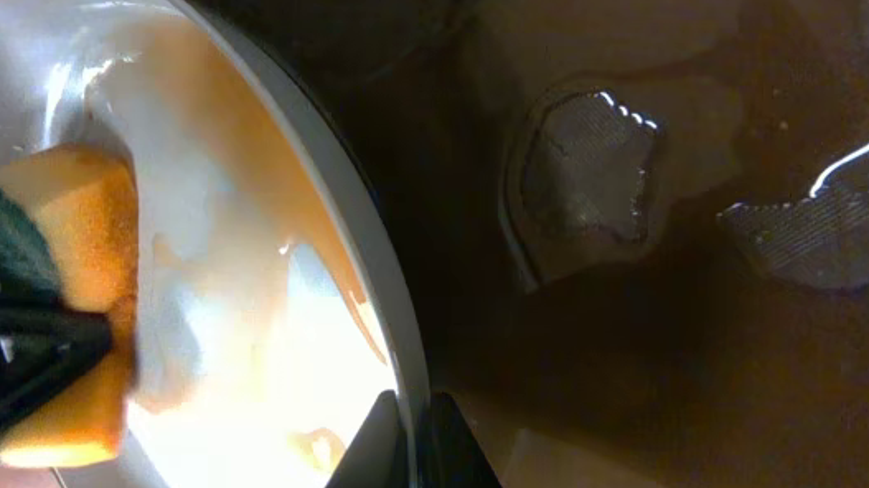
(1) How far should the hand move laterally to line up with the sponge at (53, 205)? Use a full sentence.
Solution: The left/right gap between the gripper fingers and the sponge at (53, 205) measures 10.3 centimeters left.
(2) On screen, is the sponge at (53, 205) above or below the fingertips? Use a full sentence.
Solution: The sponge at (53, 205) appears above the fingertips in the image.
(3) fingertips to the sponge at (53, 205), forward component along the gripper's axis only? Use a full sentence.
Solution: Measured along the approach axis, the fingertips are short of the sponge at (53, 205) by 6.7 centimeters.
